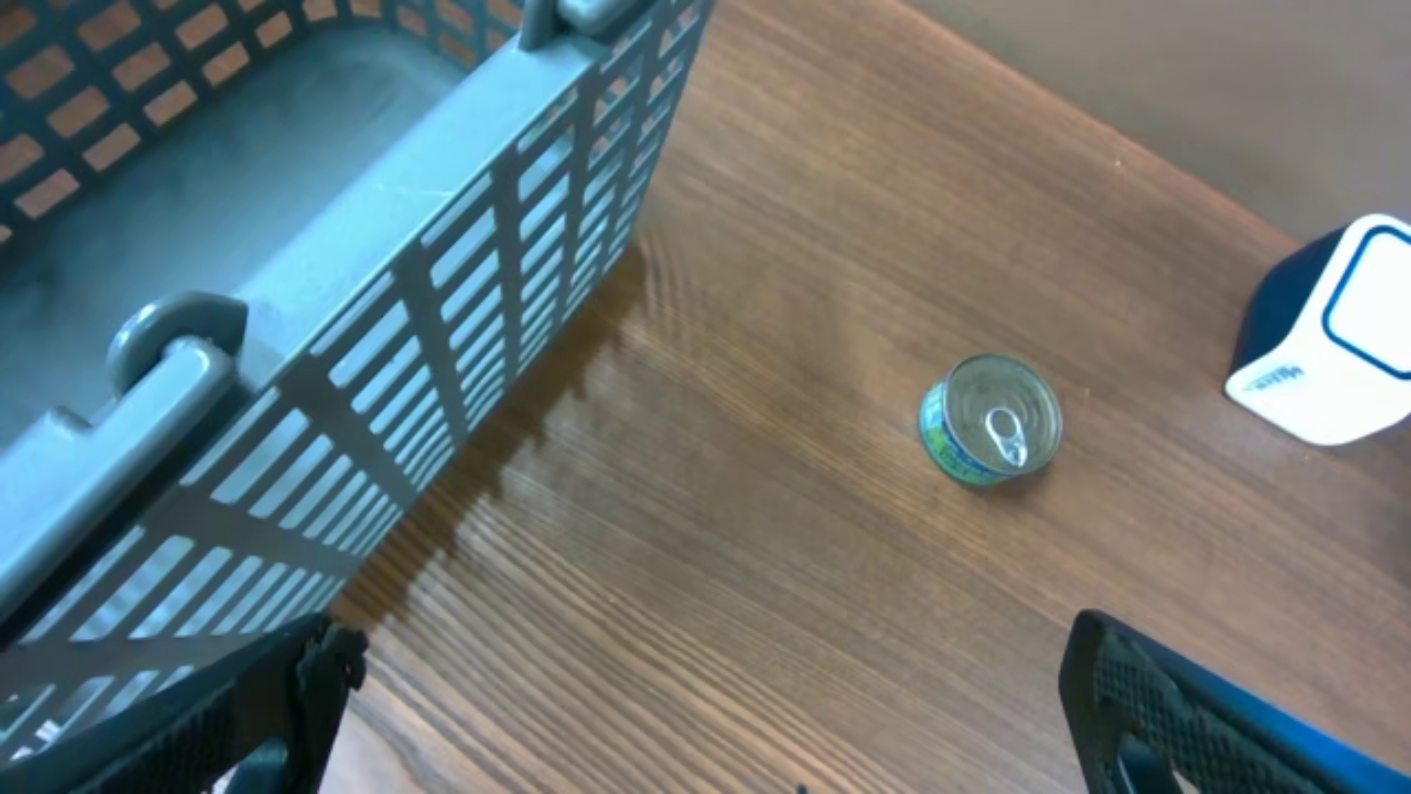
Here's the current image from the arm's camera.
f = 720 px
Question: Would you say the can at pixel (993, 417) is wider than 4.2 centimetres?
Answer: yes

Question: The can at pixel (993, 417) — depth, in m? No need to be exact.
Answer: Approximately 0.42 metres.

